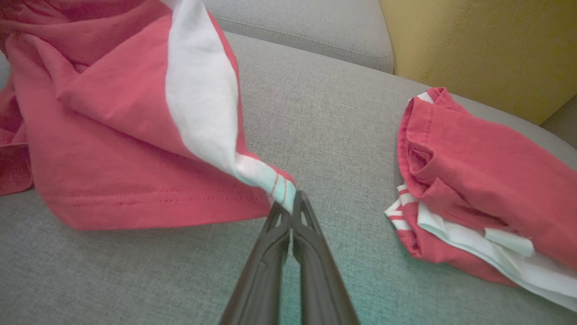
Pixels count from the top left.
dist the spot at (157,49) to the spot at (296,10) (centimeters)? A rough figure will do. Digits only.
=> 51
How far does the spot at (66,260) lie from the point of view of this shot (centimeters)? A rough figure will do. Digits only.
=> 11
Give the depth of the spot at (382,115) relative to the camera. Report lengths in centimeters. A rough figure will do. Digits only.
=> 23
